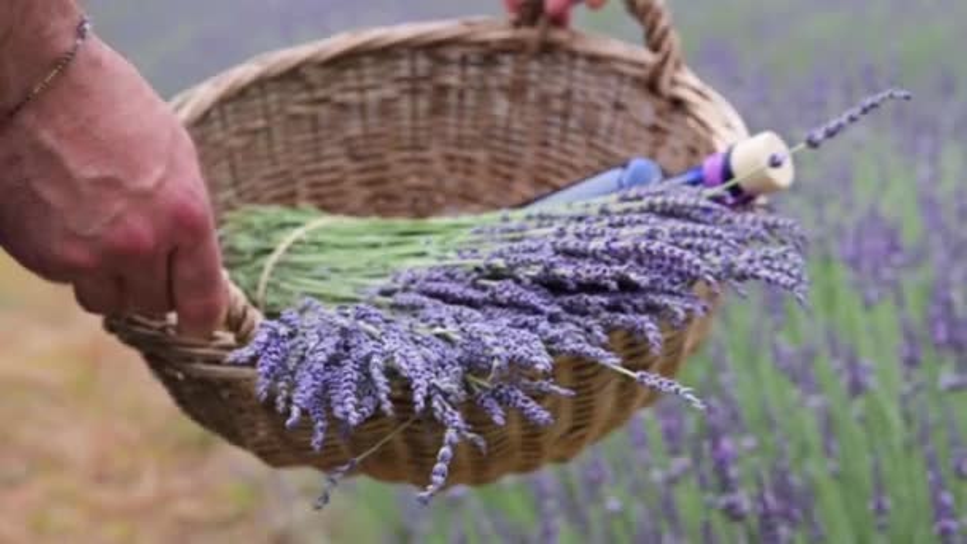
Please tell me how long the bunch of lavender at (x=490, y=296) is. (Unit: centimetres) 42 cm.
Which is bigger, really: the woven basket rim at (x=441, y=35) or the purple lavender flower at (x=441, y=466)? The woven basket rim.
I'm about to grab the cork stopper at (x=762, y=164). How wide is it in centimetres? 4 cm.
